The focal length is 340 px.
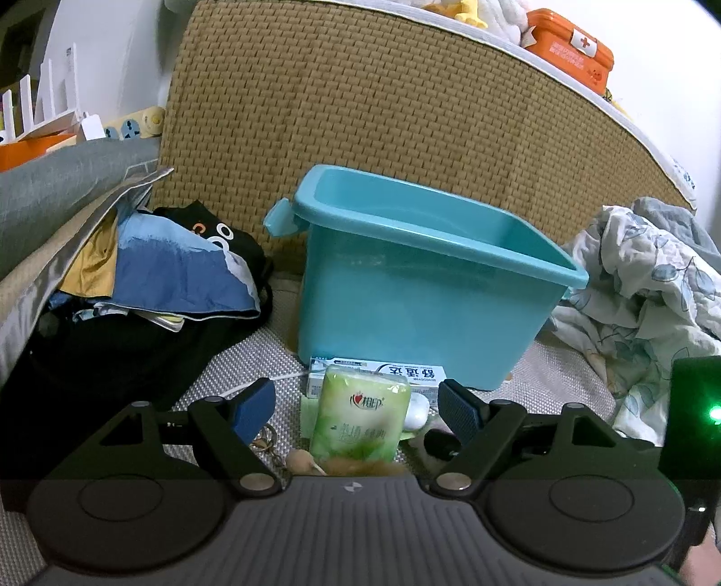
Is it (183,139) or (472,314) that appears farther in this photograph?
(183,139)

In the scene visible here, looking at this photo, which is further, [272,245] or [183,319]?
[272,245]

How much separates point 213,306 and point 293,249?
203 mm

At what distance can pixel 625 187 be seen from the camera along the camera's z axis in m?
0.482

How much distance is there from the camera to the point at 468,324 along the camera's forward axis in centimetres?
27.5

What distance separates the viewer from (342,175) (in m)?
0.355

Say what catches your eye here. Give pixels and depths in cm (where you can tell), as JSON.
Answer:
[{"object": "teal plastic bin", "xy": [424, 289], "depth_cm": 25.3}, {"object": "white earbud case", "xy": [417, 413], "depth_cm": 23.0}, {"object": "orange first-aid box", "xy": [570, 45]}, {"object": "crumpled floral quilt", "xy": [645, 298], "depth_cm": 32.0}, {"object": "green tissue pack", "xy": [361, 419], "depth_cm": 19.3}, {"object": "keyring", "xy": [266, 440]}]

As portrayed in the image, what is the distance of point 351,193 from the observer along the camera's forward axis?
36.6 centimetres

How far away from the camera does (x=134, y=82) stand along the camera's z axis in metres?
0.394

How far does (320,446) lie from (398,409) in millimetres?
54

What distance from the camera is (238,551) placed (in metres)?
0.040

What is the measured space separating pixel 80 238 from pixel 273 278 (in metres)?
0.266

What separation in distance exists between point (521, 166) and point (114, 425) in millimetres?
562

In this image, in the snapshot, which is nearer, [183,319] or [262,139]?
[183,319]

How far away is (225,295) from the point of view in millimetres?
303

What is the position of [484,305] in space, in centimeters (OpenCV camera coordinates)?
(10.5, 0.2, 26.3)

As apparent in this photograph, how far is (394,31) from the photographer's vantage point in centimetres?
36.3

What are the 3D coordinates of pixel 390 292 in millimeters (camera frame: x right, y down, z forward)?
(26, -7, 256)
